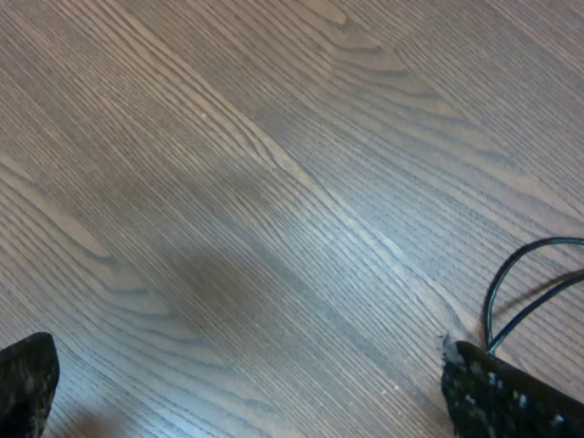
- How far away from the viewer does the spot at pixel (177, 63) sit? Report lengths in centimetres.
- 33.3 cm
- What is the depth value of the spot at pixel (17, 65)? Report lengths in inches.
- 12.8 in
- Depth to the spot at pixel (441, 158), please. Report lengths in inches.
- 13.4 in
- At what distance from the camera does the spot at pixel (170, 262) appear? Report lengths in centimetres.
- 32.1 cm
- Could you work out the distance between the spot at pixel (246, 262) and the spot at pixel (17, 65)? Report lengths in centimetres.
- 26.6 cm
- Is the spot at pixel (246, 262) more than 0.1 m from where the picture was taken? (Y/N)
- Y
